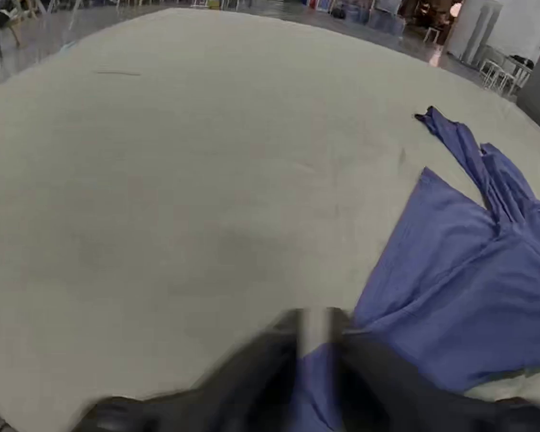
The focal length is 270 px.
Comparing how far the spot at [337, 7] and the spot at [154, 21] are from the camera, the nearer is the spot at [154, 21].
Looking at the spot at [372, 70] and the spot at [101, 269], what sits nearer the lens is the spot at [101, 269].
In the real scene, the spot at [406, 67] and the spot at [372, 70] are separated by 0.276 m, point to point.
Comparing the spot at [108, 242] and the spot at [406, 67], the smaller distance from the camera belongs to the spot at [108, 242].
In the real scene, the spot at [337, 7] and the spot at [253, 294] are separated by 6.618 m, point to point.
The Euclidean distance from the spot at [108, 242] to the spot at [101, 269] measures 0.030 m.
